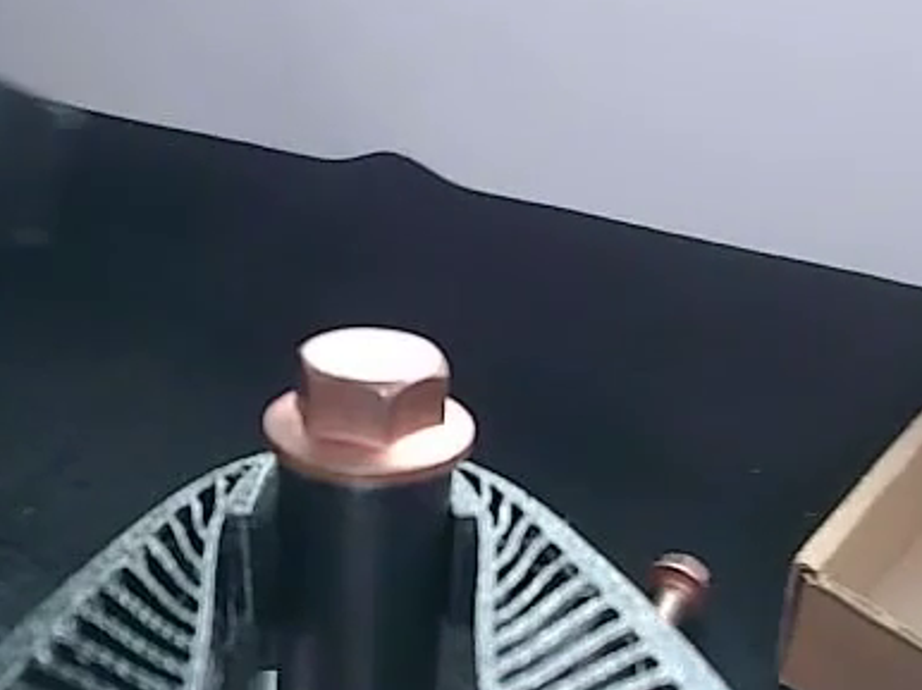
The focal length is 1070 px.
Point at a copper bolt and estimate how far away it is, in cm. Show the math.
Pixel: (679, 581)
Endpoints: (655, 562), (700, 608)
Size in the image = √((700 − 655)² + (608 − 562)²) = 64 px
True size ≈ 1.7 cm
Depth = focal length × true size / size in the image = 1070 × 1.7 / 64 = 28.4 cm
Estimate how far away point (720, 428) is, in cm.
38.0
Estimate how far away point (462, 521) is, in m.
0.124
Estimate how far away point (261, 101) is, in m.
0.612
